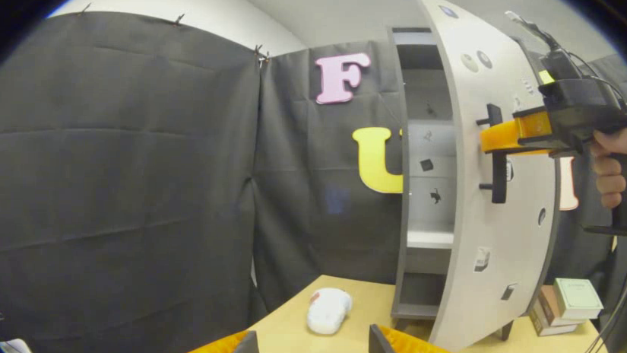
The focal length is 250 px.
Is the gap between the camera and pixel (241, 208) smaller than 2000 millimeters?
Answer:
Yes
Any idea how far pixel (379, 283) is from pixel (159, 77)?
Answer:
1392 millimeters
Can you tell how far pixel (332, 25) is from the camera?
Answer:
1990 millimeters
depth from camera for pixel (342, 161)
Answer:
1025 millimeters
